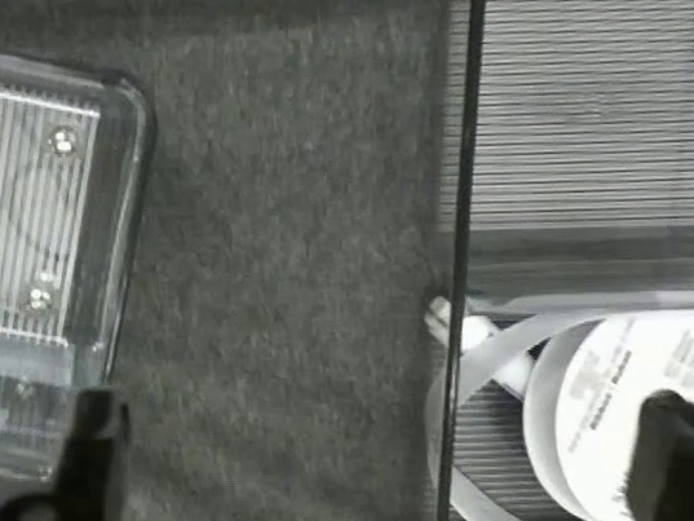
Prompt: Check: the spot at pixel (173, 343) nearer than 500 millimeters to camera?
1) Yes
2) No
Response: 1

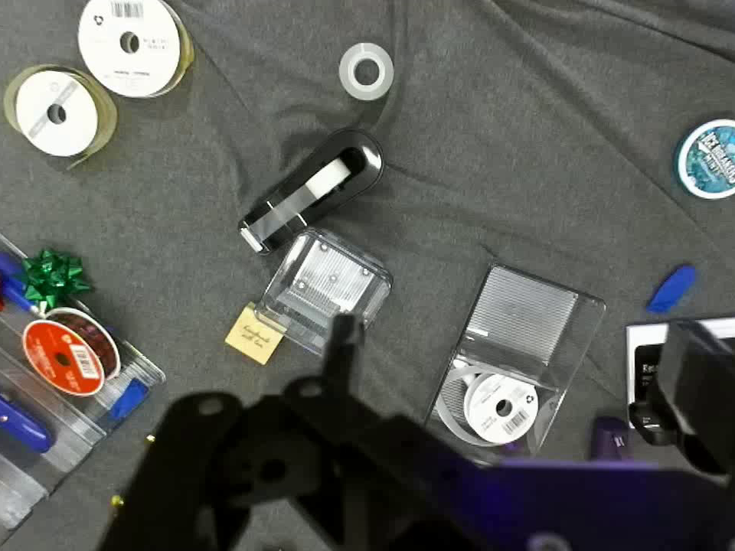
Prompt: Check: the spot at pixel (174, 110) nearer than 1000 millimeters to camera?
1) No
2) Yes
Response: 2

